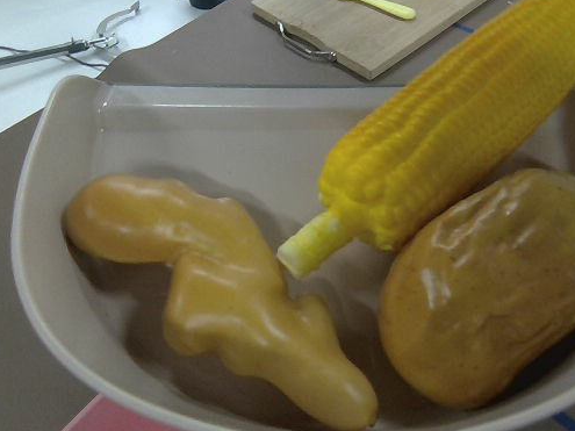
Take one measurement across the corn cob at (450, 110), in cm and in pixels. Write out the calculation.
True span ≈ 5.1 cm
Edge pixels: (420, 74), (495, 164)
Apparent span = √((495 - 420)² + (164 - 74)²) = 117 px
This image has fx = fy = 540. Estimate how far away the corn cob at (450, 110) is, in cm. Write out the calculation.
Distance = focal length · true span / apparent span = 540 · 5.1 / 117 = 23.5 cm
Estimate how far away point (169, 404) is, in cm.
17.2
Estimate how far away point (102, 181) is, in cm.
22.1
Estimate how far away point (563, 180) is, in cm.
20.1
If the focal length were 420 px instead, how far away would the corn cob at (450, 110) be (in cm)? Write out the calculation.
Distance = focal length · true span / apparent span = 420 · 5.1 / 117 = 18.3 cm
